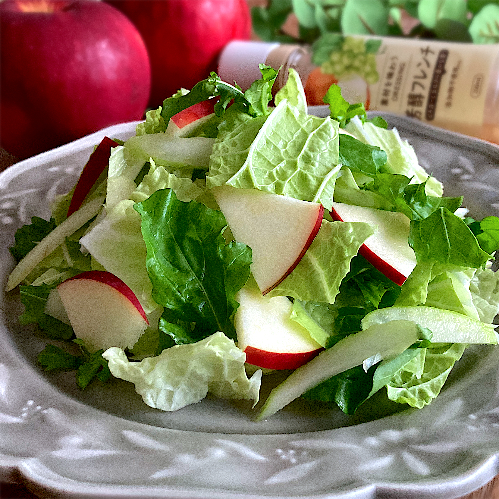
**Question:** What's the overall length of the bottle cap at x=243, y=61?
**Answer:** 4.1cm

**Question:** The arugula leaf at x=193, y=262 — how wide is it in reality?
**Answer:** 3.6cm

**Question:** Could you tell me how long the green leafy vegetable at x=188, y=374 is in the real world?
**Answer:** 5.0cm

**Question:** What's the camera's distance to the green leafy vegetable at x=188, y=374?
**Answer:** 31.8cm

**Question:** Tell me how long the pale green vegetable strip at x=342, y=361 is, end to end.
**Answer:** 6.3cm

